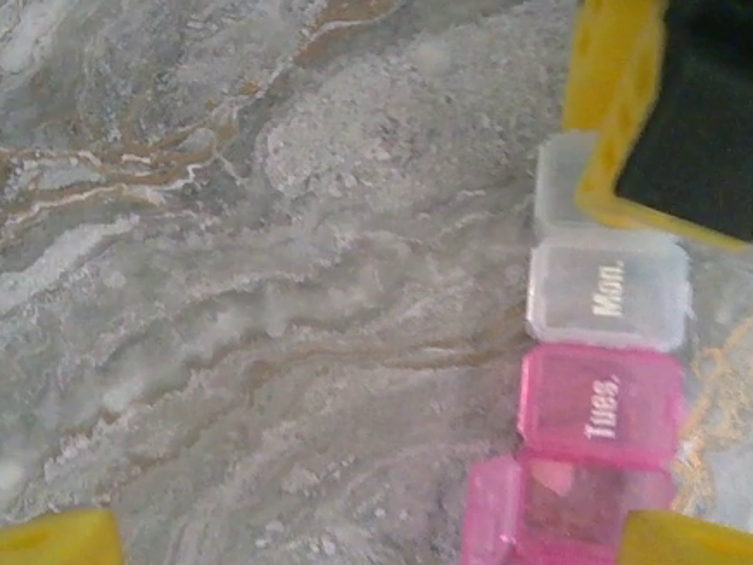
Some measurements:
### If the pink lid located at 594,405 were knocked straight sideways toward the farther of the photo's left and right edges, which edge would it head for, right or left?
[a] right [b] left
b

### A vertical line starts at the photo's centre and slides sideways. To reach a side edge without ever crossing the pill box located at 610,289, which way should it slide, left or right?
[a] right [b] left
b

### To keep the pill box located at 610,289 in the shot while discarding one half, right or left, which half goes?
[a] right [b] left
b

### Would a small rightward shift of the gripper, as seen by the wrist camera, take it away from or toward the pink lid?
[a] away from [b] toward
b

